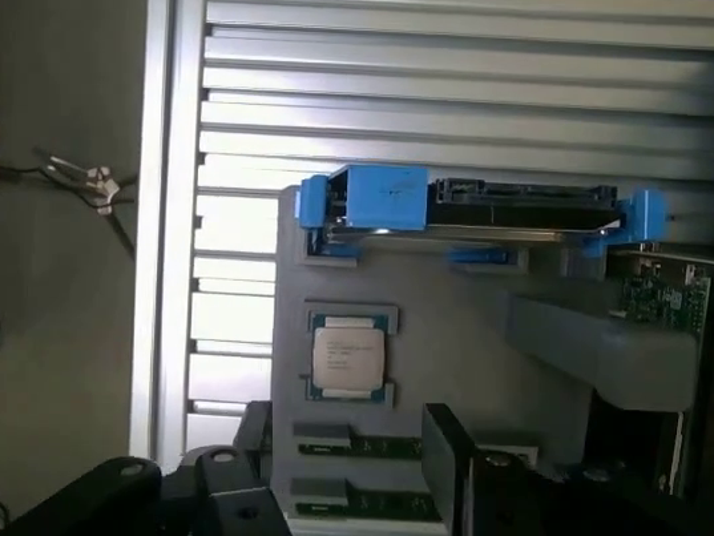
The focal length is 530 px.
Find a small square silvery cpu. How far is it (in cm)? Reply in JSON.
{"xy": [347, 355], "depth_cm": 31.3}
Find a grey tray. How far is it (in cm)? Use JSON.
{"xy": [466, 345], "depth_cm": 32.4}
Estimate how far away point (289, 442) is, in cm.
32.9
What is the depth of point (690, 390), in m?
0.186
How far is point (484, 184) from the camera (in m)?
0.176
